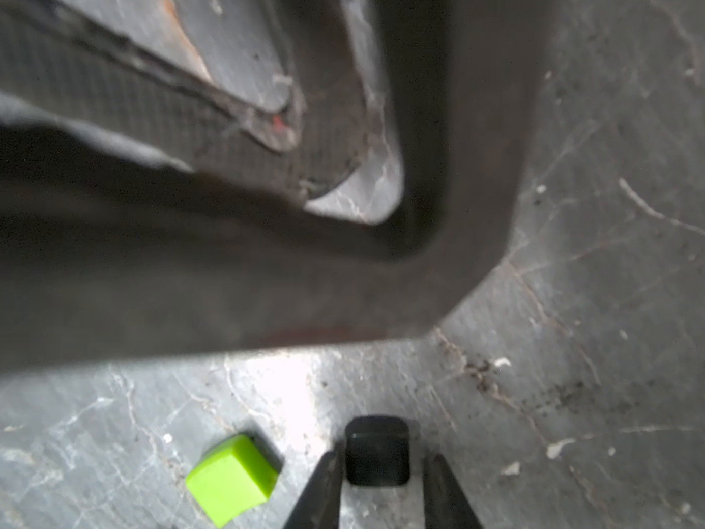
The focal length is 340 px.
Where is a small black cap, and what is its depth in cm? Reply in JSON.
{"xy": [379, 452], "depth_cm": 9.0}
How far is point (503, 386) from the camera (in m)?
0.09
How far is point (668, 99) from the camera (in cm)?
7.4
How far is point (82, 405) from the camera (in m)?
0.10
